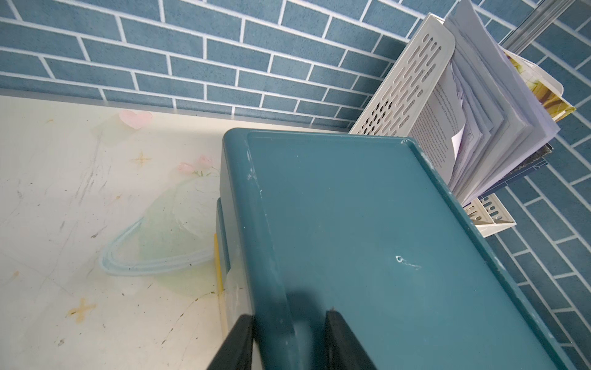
Lateral shift needed to align the end effector with the white perforated book rack at column 392, row 109 in inches? Round it.
Answer:
7 to the right
How far must the end effector move forward until its tips are level with the white perforated book rack at column 392, row 109 in inches? Round it.
Answer:
14
